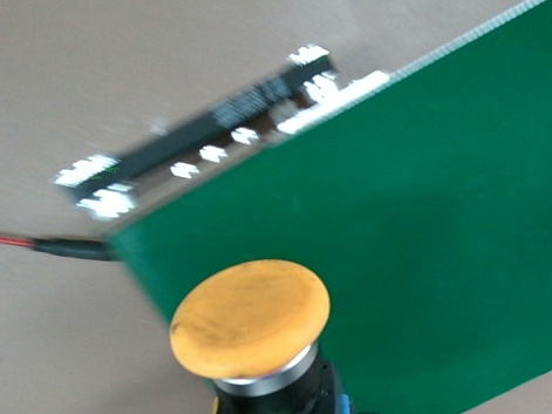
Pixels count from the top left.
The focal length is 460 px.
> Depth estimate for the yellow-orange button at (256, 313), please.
Around 0.104 metres.
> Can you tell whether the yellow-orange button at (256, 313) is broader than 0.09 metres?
No.
